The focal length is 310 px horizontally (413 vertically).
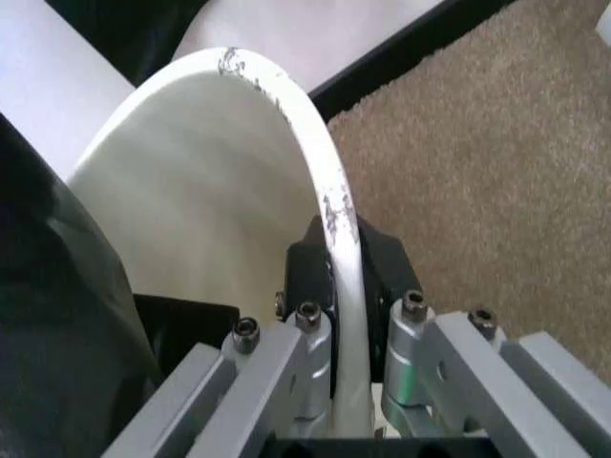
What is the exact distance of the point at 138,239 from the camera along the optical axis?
0.218 m

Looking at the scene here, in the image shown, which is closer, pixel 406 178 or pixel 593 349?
pixel 593 349

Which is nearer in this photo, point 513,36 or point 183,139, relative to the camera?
point 183,139

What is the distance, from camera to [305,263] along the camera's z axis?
104 millimetres

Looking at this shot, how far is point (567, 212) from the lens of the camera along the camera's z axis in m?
0.308

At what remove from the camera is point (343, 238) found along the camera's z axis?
105mm

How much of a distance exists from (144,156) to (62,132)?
332mm

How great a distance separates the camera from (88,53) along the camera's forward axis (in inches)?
14.40

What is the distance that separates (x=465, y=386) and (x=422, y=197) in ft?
1.103

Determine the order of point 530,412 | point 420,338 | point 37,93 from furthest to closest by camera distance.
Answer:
point 37,93
point 420,338
point 530,412

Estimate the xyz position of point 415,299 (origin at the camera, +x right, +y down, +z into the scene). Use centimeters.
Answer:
(3.4, 1.6, 9.3)

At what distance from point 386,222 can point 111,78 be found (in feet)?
1.226

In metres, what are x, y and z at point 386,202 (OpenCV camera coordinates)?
(0.110, -0.027, 0.401)

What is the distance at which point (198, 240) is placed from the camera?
0.752 ft

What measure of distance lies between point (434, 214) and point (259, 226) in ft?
0.785

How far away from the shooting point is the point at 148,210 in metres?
0.215

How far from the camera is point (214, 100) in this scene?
0.167 m
